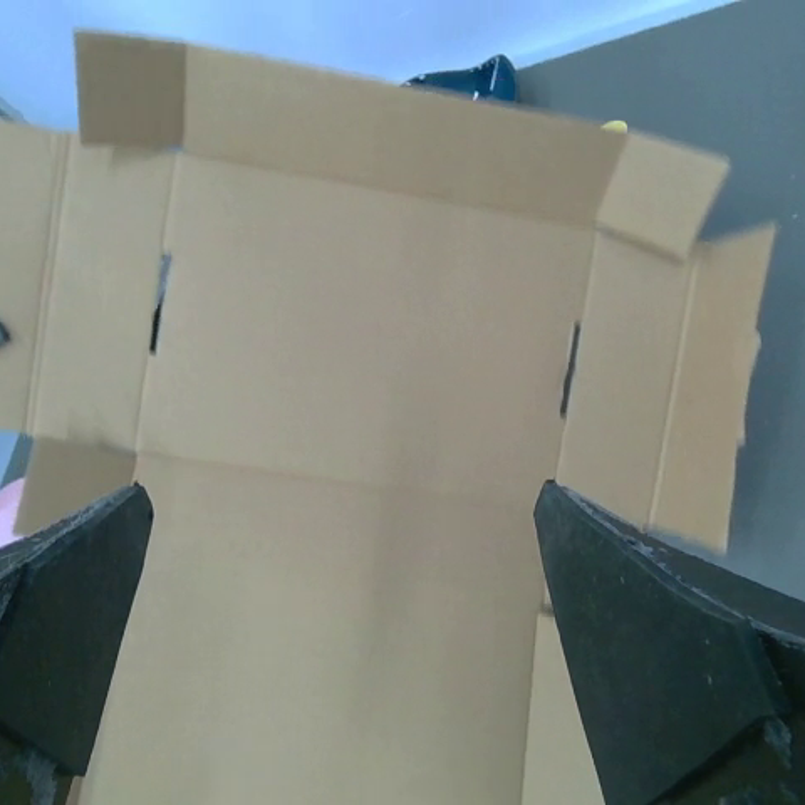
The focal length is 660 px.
Question: Teleop check — nudging the hand 50 centimetres forward, would it still be short of the box @ 443,302? True or false?
Answer: False.

Question: How far sideways must you move the gripper to be aligned with the box @ 443,302? Use cm.
Answer: The off-center distance of the box @ 443,302 from the gripper centerline is 5.4 centimetres right.

